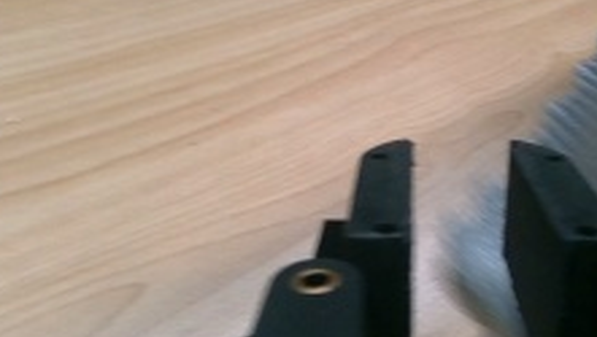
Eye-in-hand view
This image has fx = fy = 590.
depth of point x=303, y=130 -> Approximately 23.2cm
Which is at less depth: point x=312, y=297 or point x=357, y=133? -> Point x=312, y=297
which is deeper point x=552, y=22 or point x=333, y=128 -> Point x=552, y=22
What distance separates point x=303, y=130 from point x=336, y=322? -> Approximately 17.3cm
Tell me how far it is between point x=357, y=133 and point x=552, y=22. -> Approximately 13.4cm
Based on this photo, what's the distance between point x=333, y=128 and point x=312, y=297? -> Approximately 17.1cm
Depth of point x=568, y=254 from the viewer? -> Approximately 6.9cm
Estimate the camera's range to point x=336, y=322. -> Approximately 6.2cm
